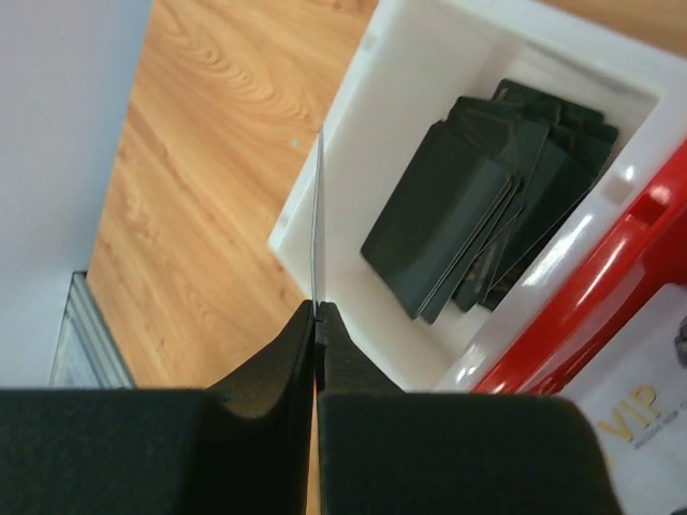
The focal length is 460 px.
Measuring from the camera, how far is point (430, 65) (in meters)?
0.207

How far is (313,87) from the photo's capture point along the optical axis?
0.319 metres

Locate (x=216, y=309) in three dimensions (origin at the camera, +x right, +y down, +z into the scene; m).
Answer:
(-0.113, 0.046, 0.410)

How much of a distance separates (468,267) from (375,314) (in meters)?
0.057

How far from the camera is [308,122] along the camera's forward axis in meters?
0.323

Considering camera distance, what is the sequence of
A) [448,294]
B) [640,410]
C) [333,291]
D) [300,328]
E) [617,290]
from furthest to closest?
1. [333,291]
2. [448,294]
3. [640,410]
4. [617,290]
5. [300,328]

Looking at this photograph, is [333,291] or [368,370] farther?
[333,291]

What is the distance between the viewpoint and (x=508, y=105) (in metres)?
0.216

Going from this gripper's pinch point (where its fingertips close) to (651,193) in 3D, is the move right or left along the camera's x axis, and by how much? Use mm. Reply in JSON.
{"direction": "right", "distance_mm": 89}

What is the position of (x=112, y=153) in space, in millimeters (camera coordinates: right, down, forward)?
(-297, -133, 584)

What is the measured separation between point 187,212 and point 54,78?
23.2cm

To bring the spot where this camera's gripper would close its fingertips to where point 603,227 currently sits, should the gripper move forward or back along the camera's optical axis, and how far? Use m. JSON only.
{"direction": "back", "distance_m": 0.018}

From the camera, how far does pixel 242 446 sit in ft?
0.149

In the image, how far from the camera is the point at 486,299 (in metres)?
0.221

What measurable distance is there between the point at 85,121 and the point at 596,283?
582mm

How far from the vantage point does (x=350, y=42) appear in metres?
0.295

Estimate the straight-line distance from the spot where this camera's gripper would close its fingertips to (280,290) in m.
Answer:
0.204

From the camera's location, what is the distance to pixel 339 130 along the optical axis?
20.2cm

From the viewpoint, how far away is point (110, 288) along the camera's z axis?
22.67 inches

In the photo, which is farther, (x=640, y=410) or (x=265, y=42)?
(x=265, y=42)

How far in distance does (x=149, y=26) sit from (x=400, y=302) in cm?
42.7

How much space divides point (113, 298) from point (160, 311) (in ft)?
0.418

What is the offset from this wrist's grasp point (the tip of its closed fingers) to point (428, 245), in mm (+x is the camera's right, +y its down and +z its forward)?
(51, -25, 87)

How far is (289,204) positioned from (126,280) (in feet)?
1.306

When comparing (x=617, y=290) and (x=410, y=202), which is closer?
(x=617, y=290)

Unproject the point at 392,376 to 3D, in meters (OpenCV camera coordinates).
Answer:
(0.024, 0.058, 0.226)

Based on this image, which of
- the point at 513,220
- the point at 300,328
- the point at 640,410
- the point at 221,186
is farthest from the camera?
the point at 221,186
